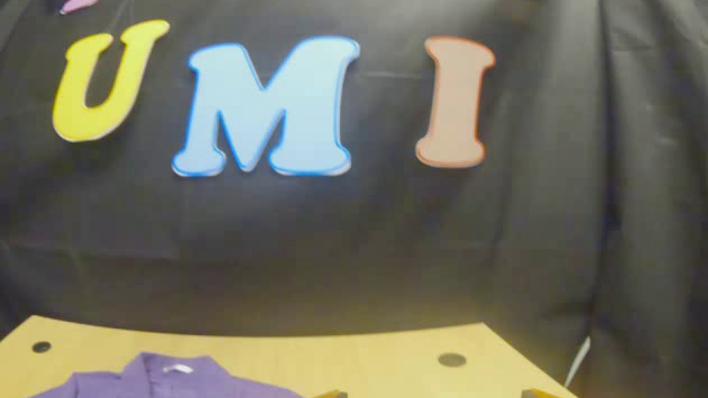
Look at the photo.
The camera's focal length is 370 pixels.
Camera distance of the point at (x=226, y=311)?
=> Approximately 0.682 metres
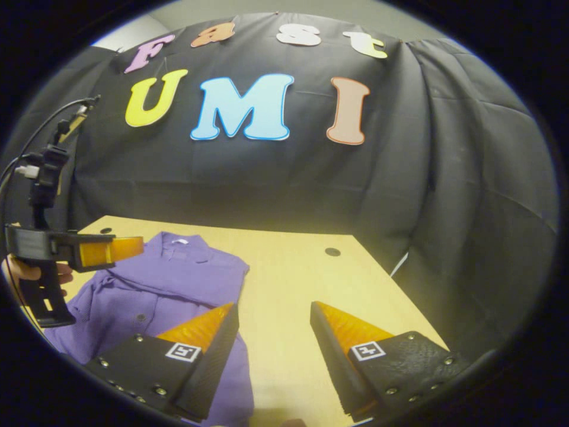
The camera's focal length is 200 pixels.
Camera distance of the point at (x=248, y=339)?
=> Approximately 0.259 metres
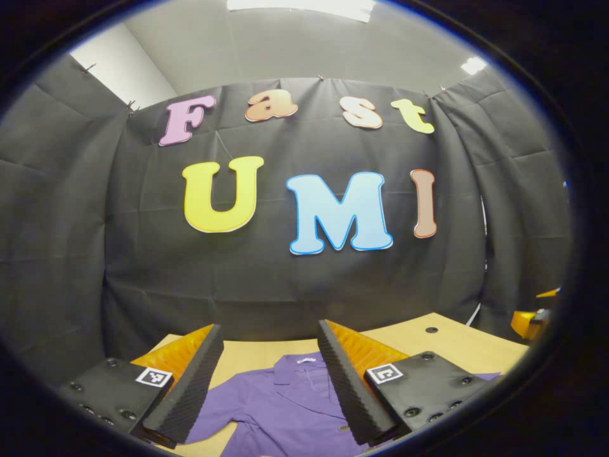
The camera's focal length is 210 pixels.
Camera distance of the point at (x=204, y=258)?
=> Approximately 0.716 metres
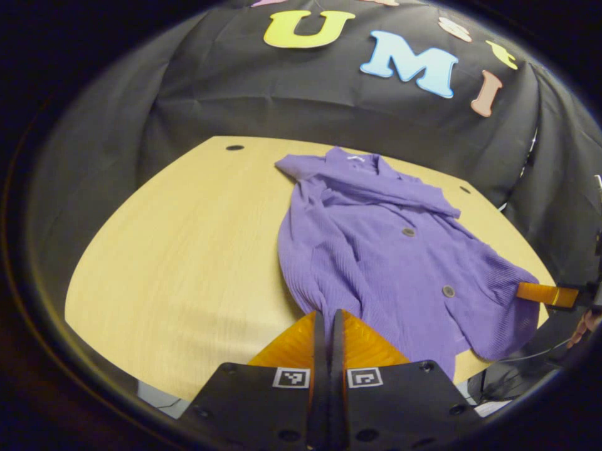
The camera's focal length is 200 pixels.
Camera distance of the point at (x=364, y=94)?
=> Approximately 0.567 metres
